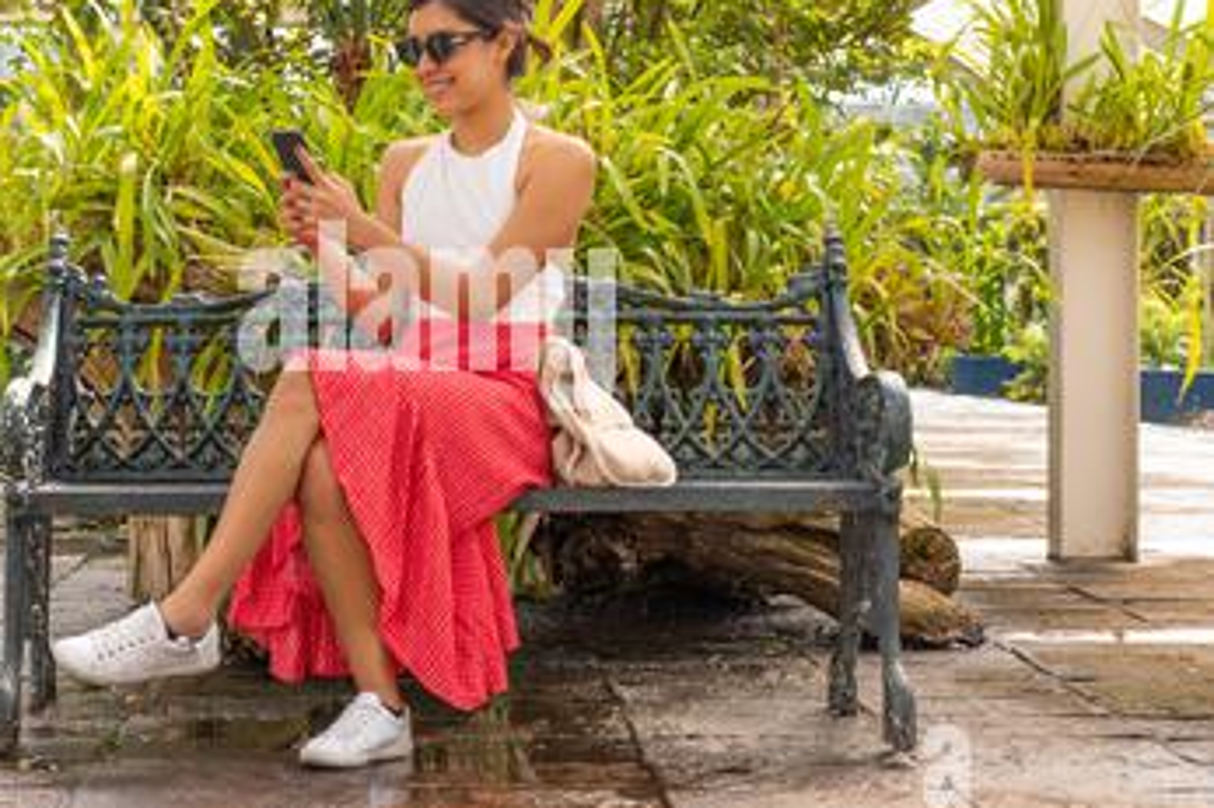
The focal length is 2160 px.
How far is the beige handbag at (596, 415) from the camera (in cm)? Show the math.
Opposite edges: (547, 339), (671, 485)
True size ≈ 31.4 cm
Size in pixels = √((671 − 547)² + (485 − 339)²) = 192 px
Depth = focal length × true size ÷ size in pixels = 2160 × 31.4 ÷ 192 = 353.2 cm
